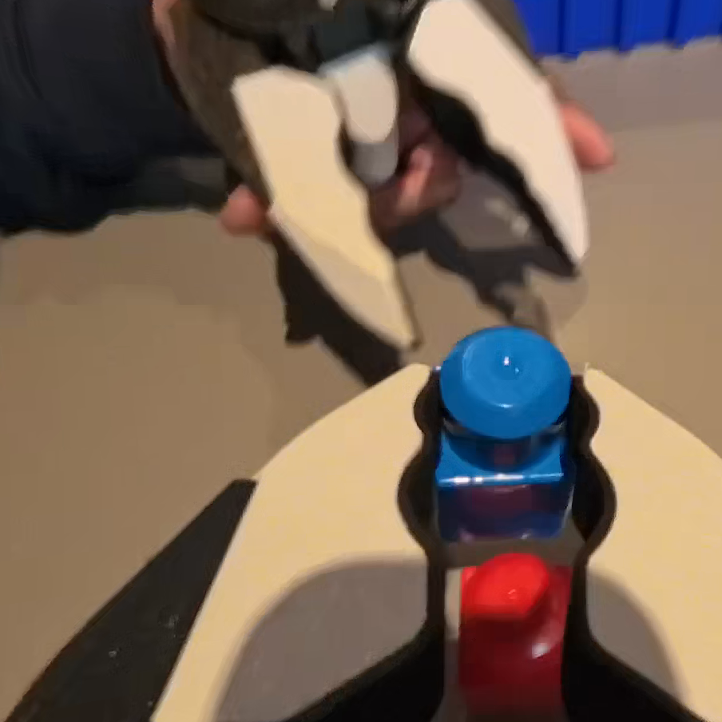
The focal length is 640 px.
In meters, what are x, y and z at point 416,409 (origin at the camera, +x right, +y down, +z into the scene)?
(0.011, 0.009, 0.113)

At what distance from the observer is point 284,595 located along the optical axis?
0.08 metres

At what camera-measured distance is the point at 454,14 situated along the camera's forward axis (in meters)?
0.20

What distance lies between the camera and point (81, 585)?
0.800ft

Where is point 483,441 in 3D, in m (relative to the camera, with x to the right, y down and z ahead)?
(0.026, 0.017, 0.127)

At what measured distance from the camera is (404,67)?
0.23 m

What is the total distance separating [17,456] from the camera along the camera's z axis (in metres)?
0.29

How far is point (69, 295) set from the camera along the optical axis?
340mm

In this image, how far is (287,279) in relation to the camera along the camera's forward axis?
314 mm

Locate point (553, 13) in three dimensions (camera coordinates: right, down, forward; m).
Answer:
(0.111, -0.192, 0.361)

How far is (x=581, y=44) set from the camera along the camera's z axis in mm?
373

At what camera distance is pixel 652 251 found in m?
0.27
